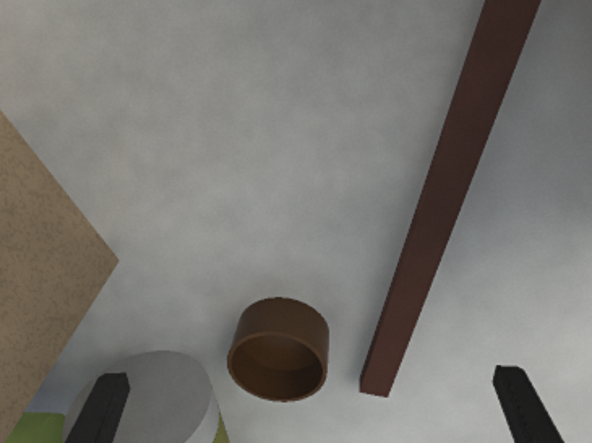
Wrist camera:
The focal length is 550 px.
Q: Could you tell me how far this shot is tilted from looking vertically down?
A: 34 degrees
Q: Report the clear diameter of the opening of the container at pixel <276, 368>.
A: 4 cm
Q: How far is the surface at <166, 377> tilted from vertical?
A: 0 degrees
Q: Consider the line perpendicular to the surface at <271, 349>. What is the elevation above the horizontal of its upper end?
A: 90 degrees
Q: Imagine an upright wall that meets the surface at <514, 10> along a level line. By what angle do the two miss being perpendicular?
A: 0 degrees
